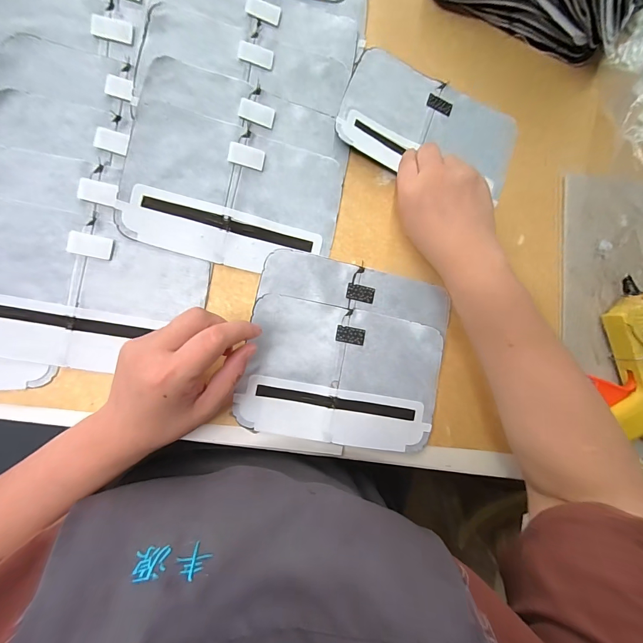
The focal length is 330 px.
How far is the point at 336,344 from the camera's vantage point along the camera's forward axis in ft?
1.06

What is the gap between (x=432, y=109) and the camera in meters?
0.36

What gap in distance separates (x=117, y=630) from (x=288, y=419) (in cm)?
18.3

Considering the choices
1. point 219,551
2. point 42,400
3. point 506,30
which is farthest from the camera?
point 506,30

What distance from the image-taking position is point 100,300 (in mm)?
288

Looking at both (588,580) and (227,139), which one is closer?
(588,580)

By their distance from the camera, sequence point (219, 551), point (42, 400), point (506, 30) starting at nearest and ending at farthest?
point (219, 551) → point (42, 400) → point (506, 30)

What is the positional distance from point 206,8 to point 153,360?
343 millimetres

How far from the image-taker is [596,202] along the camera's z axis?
0.37m

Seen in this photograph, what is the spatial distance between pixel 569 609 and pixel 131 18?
1.857 ft

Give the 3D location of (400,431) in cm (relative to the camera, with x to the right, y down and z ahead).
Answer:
(7.9, 11.0, 32.9)

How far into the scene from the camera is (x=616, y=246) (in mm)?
381

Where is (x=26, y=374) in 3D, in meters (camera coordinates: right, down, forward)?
(-0.249, 0.044, 0.277)

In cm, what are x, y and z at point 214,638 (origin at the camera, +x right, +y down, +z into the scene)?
(-5.0, 14.8, 15.3)

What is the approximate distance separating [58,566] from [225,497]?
3.39 inches

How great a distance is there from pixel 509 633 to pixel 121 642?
20.2 cm

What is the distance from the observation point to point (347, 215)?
0.34 meters

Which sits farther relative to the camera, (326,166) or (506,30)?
(506,30)

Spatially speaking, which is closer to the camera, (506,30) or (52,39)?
(52,39)

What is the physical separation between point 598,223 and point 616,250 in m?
0.04

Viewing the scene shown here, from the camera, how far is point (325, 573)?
0.19 metres

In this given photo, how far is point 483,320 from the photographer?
10.98 inches

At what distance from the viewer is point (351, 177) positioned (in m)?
0.34
